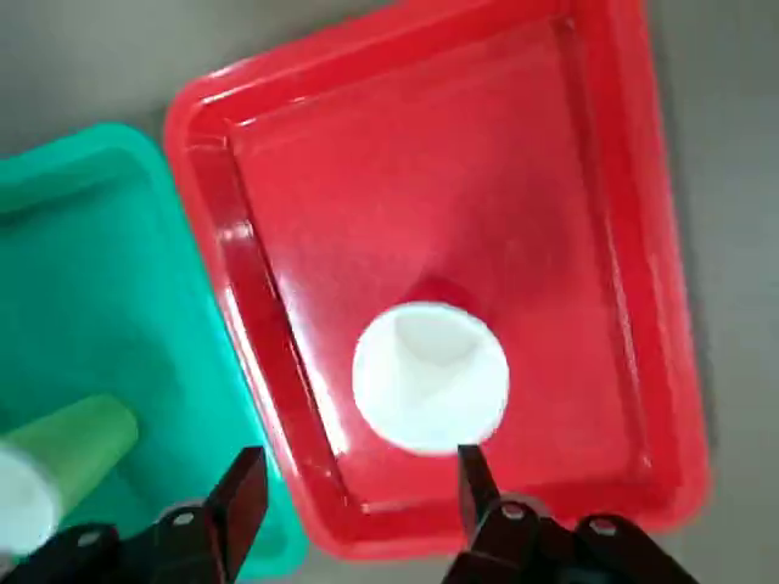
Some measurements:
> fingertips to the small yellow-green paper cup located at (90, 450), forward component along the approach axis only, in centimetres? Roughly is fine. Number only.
16
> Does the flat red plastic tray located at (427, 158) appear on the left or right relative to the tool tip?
right
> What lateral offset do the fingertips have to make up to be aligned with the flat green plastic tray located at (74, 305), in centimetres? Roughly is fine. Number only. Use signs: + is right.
-23
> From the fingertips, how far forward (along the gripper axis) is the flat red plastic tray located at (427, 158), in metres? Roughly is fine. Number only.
0.15
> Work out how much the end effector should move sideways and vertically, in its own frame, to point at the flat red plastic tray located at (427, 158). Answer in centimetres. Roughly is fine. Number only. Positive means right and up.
[3, 12]
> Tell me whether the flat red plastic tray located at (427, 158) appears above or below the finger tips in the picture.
above
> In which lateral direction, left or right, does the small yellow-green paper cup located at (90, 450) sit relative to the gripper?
left
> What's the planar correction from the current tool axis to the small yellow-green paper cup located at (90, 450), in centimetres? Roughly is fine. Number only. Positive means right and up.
[-20, -7]
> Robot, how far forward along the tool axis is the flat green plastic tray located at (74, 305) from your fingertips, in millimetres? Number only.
205
